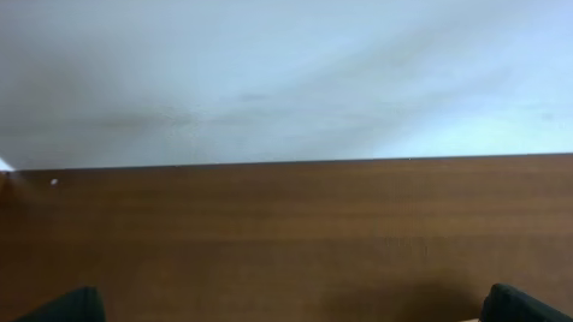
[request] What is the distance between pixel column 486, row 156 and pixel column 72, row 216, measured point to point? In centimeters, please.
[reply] approximately 74.8 cm
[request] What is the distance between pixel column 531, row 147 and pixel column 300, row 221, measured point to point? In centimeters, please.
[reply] approximately 41.6 cm
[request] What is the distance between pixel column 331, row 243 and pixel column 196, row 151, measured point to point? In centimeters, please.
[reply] approximately 29.1 cm
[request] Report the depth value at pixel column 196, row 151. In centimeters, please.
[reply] approximately 71.2 cm
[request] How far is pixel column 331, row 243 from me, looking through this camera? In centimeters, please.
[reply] approximately 62.1 cm
